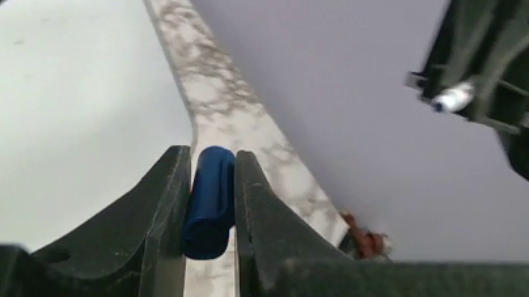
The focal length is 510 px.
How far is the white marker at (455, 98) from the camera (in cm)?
24.3
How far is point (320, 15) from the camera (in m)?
0.875
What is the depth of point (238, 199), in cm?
10.5
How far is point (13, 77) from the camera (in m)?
0.357
